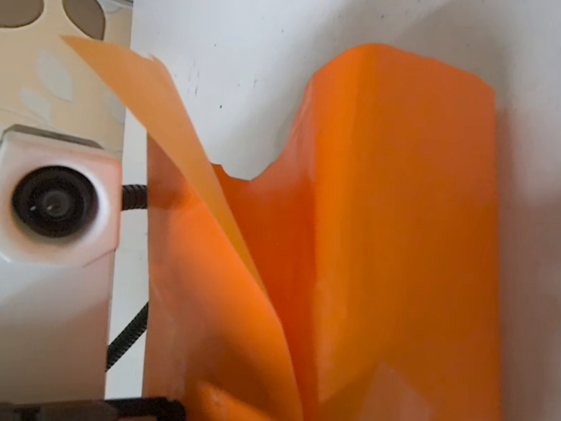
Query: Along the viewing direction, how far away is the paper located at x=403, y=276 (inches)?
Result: 4.5 in
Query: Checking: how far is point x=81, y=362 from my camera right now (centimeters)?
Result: 15.3 cm
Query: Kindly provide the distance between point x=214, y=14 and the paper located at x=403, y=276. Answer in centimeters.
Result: 34.8 cm
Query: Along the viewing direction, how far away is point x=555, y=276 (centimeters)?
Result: 12.9 cm
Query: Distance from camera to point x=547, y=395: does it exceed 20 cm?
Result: no
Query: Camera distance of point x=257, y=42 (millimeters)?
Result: 322 mm
